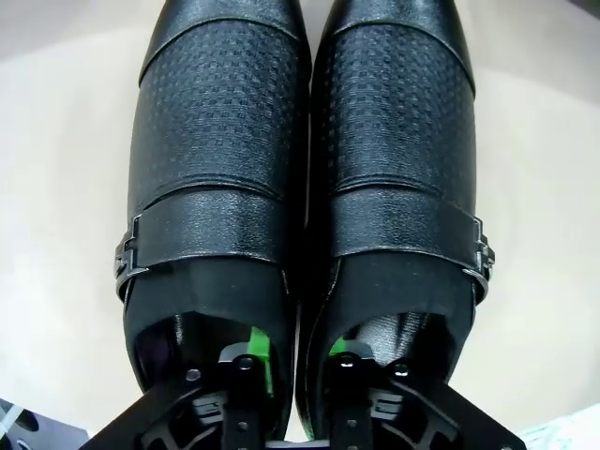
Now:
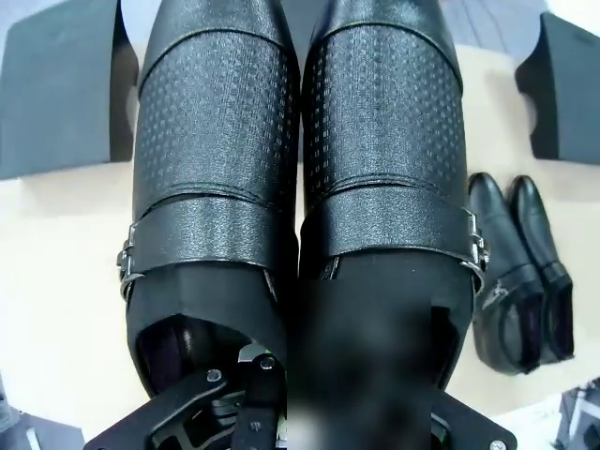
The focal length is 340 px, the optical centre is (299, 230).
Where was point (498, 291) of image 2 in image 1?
out of view
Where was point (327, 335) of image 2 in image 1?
moved
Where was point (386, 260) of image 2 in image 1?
moved
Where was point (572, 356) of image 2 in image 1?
out of view
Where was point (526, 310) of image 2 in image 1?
out of view
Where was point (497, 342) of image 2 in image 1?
out of view
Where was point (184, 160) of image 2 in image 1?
moved
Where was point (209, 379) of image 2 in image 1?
on the gripper
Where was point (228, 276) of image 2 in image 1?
moved
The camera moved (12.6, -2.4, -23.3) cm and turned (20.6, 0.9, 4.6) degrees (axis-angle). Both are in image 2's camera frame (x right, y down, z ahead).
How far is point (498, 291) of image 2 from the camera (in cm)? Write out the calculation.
Same point in image 1: out of view, so can't triangulate
Estimated depth ≈ 36.4 cm
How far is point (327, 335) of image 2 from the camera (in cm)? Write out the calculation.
Same point in image 1: it moved, so can't triangulate
Estimated depth ≈ 9.0 cm
